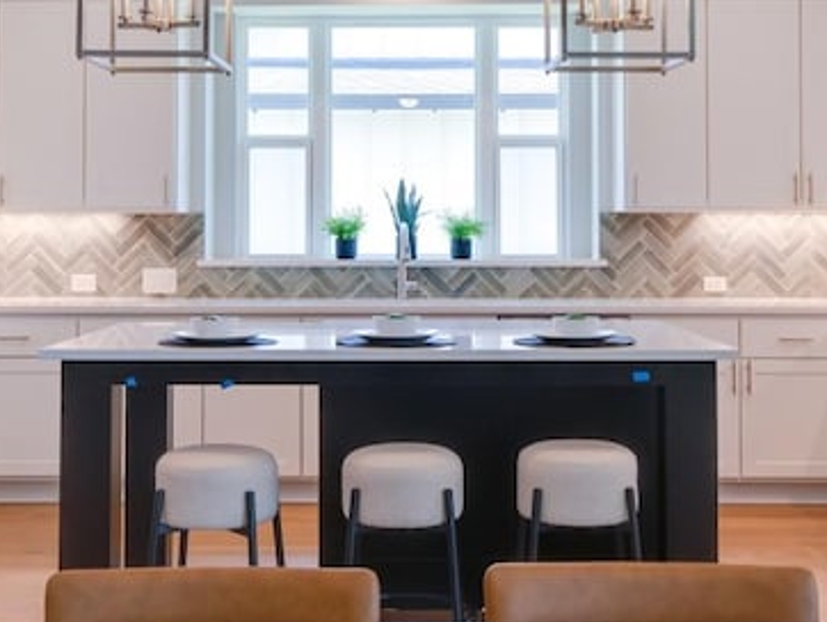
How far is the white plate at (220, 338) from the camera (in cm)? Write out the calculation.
Edges: (169, 338), (262, 340)
True size ≈ 28.7 cm
Apparent size = sqrt((262 - 169)^2 + (340 - 338)^2) = 93 px
Focal length ≈ 1130 px
Depth = focal length * true size / apparent size = 1130 * 28.7 / 93 = 348.7 cm
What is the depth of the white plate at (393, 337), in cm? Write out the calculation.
Edges: (351, 336), (435, 336)
True size ≈ 26.0 cm
Apparent size = 435 - 351 = 84 px
Depth = focal length * true size / apparent size = 1130 * 26.0 / 84 = 349.8 cm
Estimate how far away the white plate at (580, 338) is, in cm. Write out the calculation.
Edges: (534, 340), (616, 337)
True size ≈ 25.2 cm
Apparent size = sqrt((616 - 534)^2 + (340 - 337)^2) = 82 px
Depth = focal length * true size / apparent size = 1130 * 25.2 / 82 = 347.3 cm
